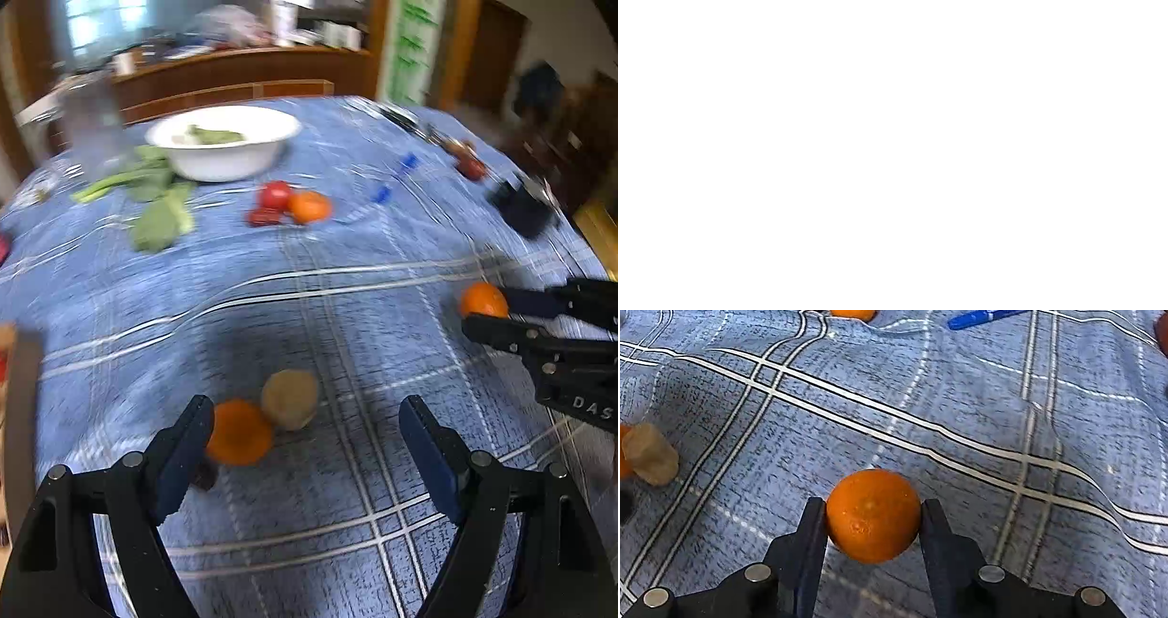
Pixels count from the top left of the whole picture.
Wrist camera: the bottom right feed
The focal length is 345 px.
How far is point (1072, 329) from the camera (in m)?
0.202
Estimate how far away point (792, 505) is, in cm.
15.6
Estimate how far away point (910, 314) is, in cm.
20.9
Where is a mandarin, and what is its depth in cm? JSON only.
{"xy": [874, 523], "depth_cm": 10.4}
